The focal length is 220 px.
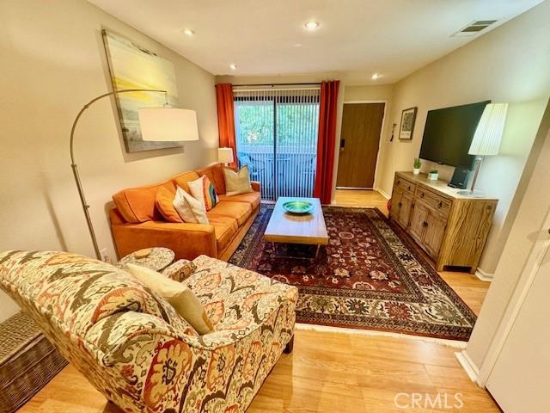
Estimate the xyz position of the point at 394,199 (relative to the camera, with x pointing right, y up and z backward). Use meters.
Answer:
(1.82, 0.11, -3.39)

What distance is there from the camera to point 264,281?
1384 mm

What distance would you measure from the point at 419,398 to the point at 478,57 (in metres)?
3.15

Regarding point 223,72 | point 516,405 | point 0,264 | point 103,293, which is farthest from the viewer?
point 223,72

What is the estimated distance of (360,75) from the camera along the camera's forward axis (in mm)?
3873

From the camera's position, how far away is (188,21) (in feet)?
6.70

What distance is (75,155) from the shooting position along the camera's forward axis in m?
1.68

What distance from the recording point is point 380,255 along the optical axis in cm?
255

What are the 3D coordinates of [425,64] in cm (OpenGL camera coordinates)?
(221, 208, -327)

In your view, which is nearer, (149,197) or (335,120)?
(149,197)

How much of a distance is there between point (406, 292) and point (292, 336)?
120cm

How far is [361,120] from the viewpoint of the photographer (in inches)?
196

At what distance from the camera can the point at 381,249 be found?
2674mm

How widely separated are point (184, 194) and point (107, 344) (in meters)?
1.77

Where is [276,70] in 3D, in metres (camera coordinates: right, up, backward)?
(0.02, 2.19, -3.61)

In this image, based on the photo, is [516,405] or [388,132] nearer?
[516,405]

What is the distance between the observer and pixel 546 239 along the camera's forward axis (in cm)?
98

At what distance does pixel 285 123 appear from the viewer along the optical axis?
4.11m

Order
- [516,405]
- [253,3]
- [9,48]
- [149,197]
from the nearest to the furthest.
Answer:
1. [516,405]
2. [9,48]
3. [253,3]
4. [149,197]

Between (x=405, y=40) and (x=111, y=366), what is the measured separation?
3380 mm

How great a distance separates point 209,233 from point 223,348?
1.15 m

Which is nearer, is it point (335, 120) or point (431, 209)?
point (431, 209)

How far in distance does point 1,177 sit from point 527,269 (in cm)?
282
